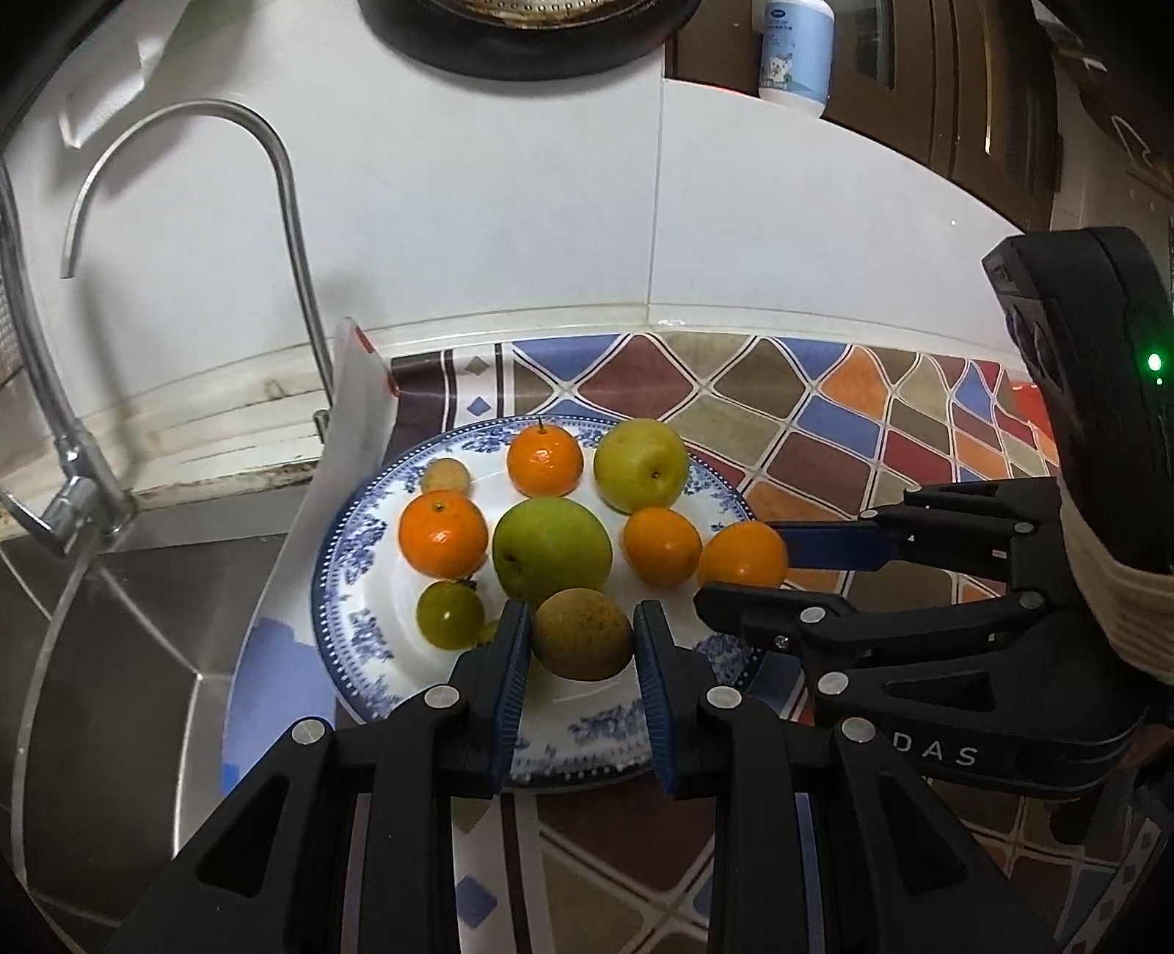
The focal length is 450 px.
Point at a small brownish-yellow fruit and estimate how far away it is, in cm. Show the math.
Position in the image: (580, 630)
Edges: (582, 588), (582, 680)
Apparent size = 680 - 588 = 92 px
Real size ≈ 2.4 cm
Depth = focal length * real size / apparent size = 450 * 2.4 / 92 = 11.7 cm
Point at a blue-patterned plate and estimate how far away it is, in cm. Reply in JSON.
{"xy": [580, 730], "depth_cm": 14.5}
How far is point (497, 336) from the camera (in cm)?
30.9
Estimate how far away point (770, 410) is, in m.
0.330
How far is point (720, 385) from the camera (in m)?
0.344
